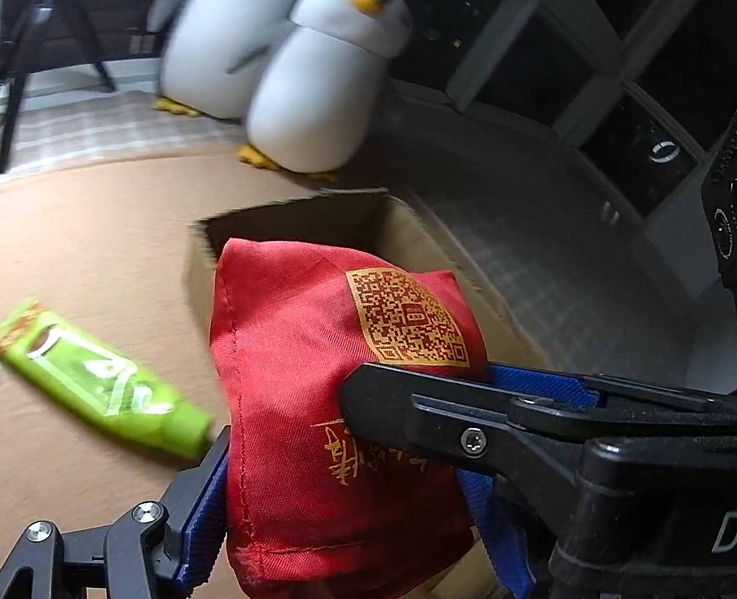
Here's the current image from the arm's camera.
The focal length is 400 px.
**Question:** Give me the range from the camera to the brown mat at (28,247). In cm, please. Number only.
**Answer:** 21.0

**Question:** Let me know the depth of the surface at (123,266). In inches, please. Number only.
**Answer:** 9.5

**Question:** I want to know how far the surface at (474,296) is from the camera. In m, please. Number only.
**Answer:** 0.288

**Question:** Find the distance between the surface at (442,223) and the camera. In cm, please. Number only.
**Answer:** 45.1

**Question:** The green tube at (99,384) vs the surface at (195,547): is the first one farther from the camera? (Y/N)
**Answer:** Y.

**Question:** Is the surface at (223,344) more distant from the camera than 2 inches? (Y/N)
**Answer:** Y.

